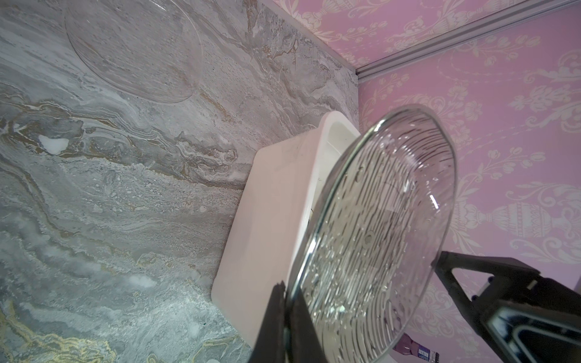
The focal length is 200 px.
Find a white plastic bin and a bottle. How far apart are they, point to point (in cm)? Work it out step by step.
White plastic bin: pixel (293, 164), depth: about 29.2 cm
Bottle: pixel (406, 347), depth: about 59.7 cm
Offset across the image: about 59.1 cm
Depth offset = 59.7 - 29.2 = 30.5 cm
Distance = sqrt(offset across the image^2 + depth offset^2) = sqrt(59.1^2 + 30.5^2) = 66.5 cm
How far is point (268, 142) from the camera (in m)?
0.430
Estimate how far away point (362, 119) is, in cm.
79.3
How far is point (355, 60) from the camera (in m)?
0.715
